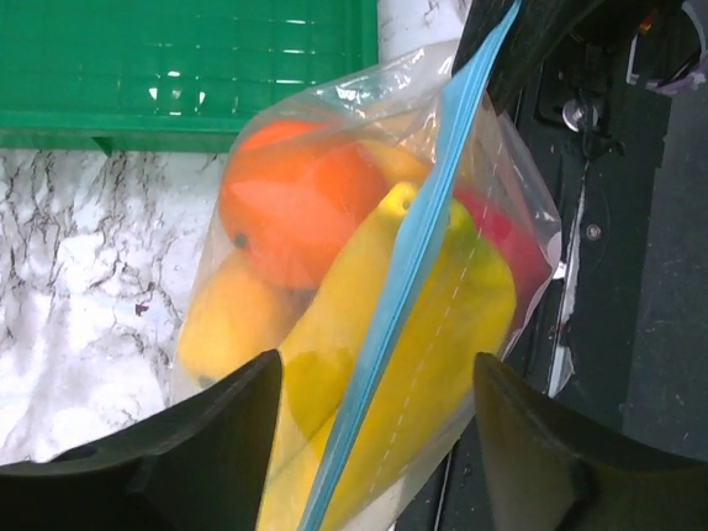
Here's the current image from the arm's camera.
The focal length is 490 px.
Operator: Is the orange fruit near (294,198) less than 14cm from where the fingers end? Answer yes or no.
Robot: yes
Operator: Q: lateral offset of the yellow banana near (461,315) from the end effector's fingertips.
Robot: right by 2.8cm
Operator: How far should I advance the hand so its fingertips are level with the light blue zipper?
Robot: 0.6cm
Operator: What advance is still needed to bring the fingertips level with the yellow banana near (461,315)?
Robot: 1.8cm
Operator: Which side of the fingers is the light blue zipper on, and how far over?
Robot: right by 1.2cm
